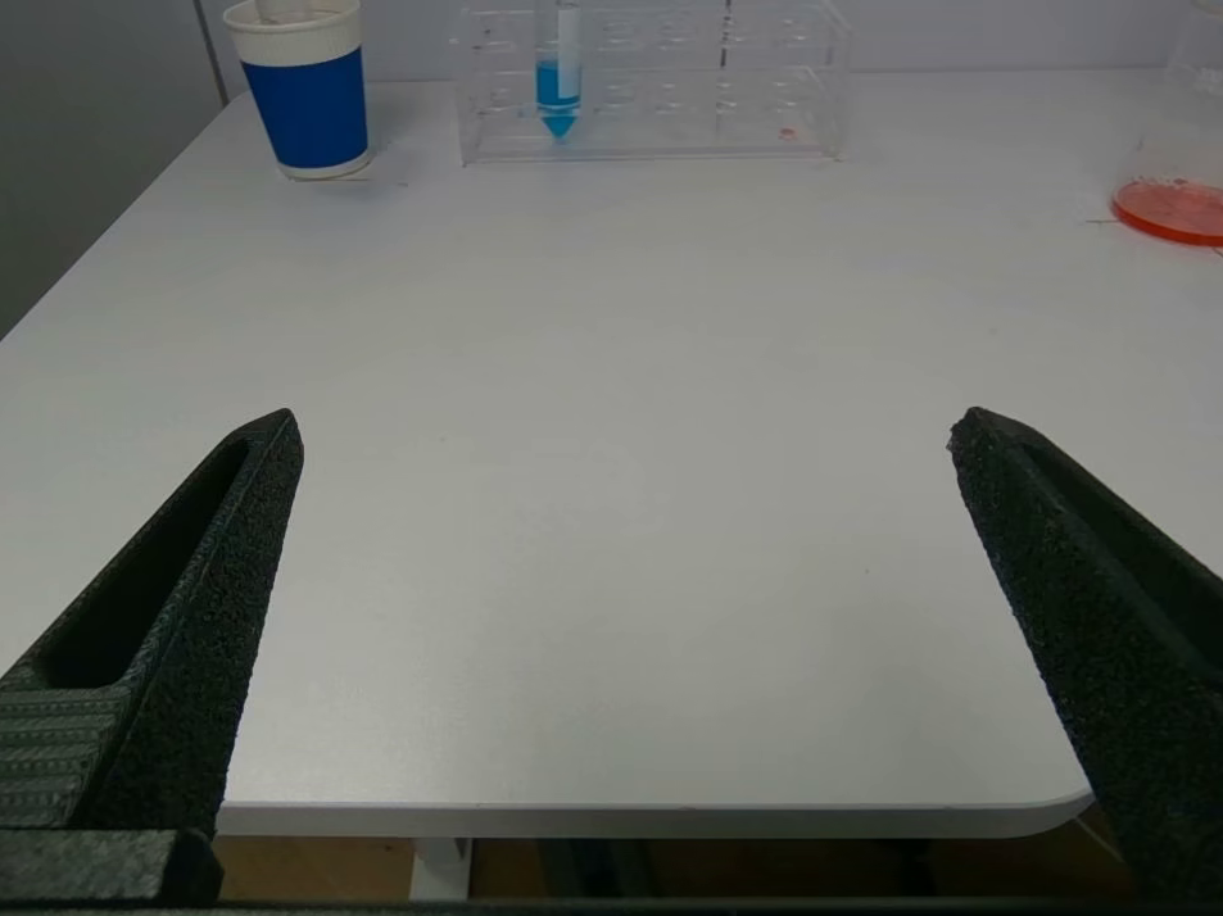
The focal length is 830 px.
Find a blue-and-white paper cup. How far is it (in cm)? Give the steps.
Location: (300, 55)
Endpoints: (253, 92), (363, 83)
Size in the image = sqrt((363 - 253)^2 + (92 - 83)^2) = 110 px
Actual size: about 6.5 cm
Distance from the camera = focal length * actual size / size in the image = 830 * 6.5 / 110 = 49.0 cm
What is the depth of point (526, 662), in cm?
24.5
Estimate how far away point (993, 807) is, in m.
0.207
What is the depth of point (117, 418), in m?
0.342
